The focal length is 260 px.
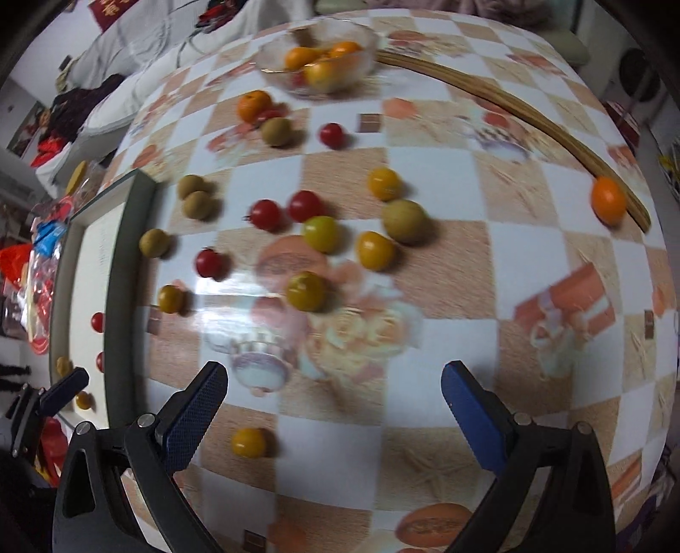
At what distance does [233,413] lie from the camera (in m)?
0.154

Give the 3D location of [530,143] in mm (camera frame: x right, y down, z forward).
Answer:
(168, -126, 148)

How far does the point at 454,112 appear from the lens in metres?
0.168

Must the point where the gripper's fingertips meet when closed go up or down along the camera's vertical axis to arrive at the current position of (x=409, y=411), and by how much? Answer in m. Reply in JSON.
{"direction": "down", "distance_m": 0.032}

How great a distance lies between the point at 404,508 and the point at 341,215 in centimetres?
19.7

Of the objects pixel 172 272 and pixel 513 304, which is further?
pixel 172 272

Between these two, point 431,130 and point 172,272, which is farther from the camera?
point 172,272

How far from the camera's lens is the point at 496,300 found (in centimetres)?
13.5

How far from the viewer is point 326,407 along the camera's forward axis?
14.4 centimetres

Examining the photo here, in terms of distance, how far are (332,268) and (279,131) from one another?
12.0cm

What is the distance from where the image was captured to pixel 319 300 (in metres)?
0.146

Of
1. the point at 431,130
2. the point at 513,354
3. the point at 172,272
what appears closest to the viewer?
the point at 513,354

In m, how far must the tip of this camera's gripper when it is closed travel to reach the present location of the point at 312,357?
0.027

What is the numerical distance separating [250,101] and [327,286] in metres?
0.184

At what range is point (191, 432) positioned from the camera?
7.2 centimetres

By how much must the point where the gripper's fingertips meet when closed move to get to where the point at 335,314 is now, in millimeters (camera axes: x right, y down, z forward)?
(0, -22, 25)

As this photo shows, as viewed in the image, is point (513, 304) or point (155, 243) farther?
point (155, 243)

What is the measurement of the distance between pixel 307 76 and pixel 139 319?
0.260 metres

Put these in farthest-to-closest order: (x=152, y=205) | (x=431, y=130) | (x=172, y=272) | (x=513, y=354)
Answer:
(x=152, y=205)
(x=172, y=272)
(x=431, y=130)
(x=513, y=354)

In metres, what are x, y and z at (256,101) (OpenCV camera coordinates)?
(-0.070, -0.170, 0.183)

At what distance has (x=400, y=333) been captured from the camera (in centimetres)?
14.4

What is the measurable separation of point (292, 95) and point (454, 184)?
187 millimetres

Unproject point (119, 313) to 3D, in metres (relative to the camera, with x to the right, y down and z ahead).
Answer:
(-0.193, 0.020, 0.177)

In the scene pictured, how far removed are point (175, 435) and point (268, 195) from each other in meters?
0.170

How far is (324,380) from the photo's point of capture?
147 mm

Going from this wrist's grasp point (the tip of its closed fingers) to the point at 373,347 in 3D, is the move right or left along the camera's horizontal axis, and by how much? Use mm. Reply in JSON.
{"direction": "right", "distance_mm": 22}

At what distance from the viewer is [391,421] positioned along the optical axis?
134 millimetres
